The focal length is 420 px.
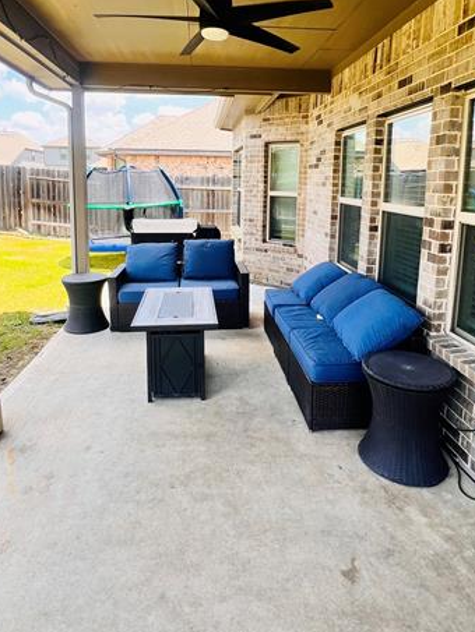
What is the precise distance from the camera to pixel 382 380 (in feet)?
8.07

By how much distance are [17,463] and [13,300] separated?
3.63 meters

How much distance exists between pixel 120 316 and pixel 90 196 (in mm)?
6069

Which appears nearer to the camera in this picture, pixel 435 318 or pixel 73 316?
pixel 435 318

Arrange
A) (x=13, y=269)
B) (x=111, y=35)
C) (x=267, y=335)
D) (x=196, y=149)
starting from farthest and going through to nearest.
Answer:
1. (x=196, y=149)
2. (x=13, y=269)
3. (x=267, y=335)
4. (x=111, y=35)

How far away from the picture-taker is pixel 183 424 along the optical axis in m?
3.11

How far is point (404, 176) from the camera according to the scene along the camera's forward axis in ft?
11.1

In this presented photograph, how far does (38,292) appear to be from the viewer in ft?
19.8

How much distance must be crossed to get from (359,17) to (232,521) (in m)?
3.57

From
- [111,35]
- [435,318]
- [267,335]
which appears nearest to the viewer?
[435,318]

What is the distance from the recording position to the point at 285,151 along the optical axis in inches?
237

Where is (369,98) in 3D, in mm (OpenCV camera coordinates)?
(1243, -2069, 3667)

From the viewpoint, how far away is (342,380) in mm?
2936

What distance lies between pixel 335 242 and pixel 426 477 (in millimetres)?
2980

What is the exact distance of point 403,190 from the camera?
341 cm

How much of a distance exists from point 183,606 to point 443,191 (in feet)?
8.54

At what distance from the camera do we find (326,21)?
306 cm

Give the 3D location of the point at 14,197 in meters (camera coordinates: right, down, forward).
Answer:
(-5.55, -3.02, 9.92)

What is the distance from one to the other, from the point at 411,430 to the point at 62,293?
5.00m

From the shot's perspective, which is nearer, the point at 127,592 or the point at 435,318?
the point at 127,592

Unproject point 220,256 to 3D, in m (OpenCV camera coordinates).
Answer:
(-0.22, -0.80, 5.14)

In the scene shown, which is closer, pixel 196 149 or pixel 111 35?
pixel 111 35

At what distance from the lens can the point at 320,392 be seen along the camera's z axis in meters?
2.95
